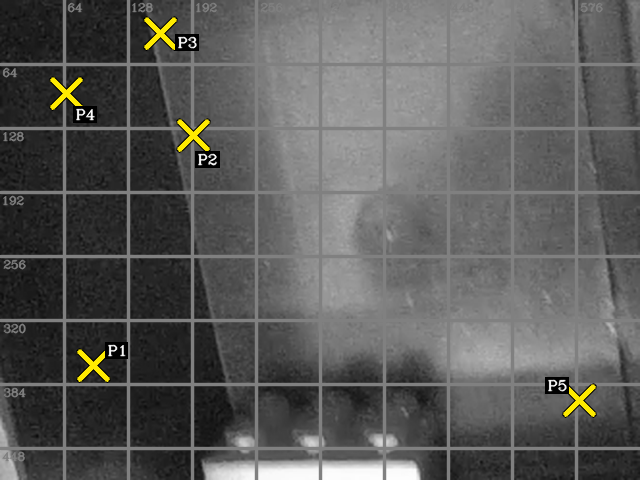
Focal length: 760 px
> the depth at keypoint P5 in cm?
It's roughly 17.3 centimeters from the lens.
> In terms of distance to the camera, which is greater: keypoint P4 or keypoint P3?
The farther one is keypoint P3.
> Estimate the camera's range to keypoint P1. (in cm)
The depth is 14.7 centimeters.
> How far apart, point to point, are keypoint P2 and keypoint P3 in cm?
~2.5 centimeters
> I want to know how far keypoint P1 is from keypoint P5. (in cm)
They're about 10.8 centimeters apart.
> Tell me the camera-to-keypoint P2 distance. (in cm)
Close to 18.8 centimeters.
